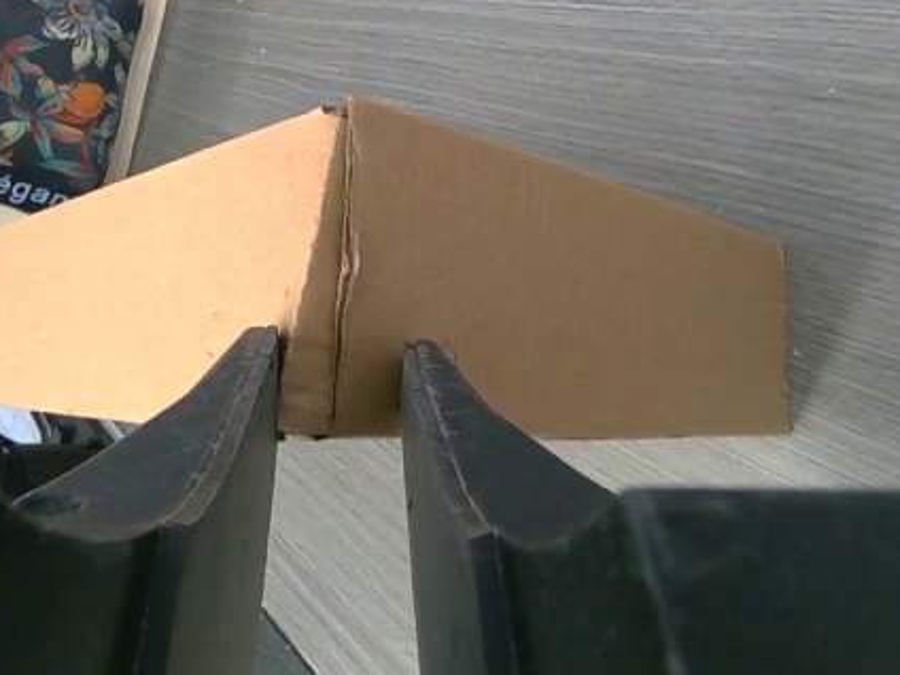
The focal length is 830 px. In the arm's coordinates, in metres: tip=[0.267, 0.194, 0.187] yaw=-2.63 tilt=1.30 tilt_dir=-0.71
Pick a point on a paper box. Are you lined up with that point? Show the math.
Paper box: pixel (603, 313)
Spot straight below the gripper: (765, 402)
Gap right in the picture: about 0.011 m (measured parallel to the ground, though from here the point appears left of the landing spot)
Gap up in the picture: about 0.013 m
Picture right, in the arm's axes = (cos(yaw), sin(yaw)) = (cos(-2.63), sin(-2.63)) = (-0.872, -0.490)
Picture up, in the arm's axes = (-sin(yaw), cos(yaw)) = (0.490, -0.872)
Move = gap right * picture right + gap up * picture up = 0.011 * (-0.872, -0.490) + 0.013 * (0.490, -0.872) = (-0.003, -0.017) m
Goal = tip + move = (0.267, 0.194) + (-0.003, -0.017) = (0.264, 0.177) m
Length of the move = sqrt((-0.003)^2 + (-0.017)^2) = 0.017 m
Lined up (within 0.02 m)? 0.017 < 0.02, so yes
